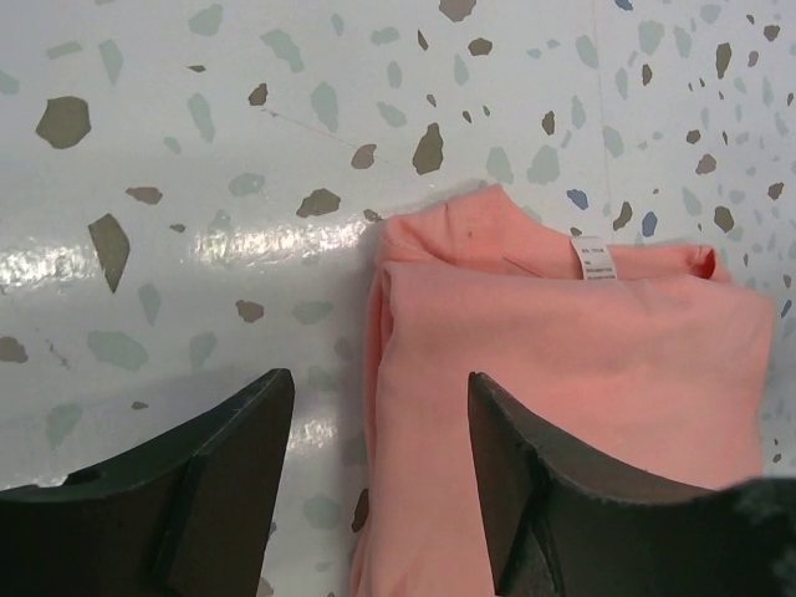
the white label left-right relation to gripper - right
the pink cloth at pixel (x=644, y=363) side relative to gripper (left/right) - right
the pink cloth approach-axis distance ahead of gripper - 0.051 m
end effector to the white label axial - 0.103 m
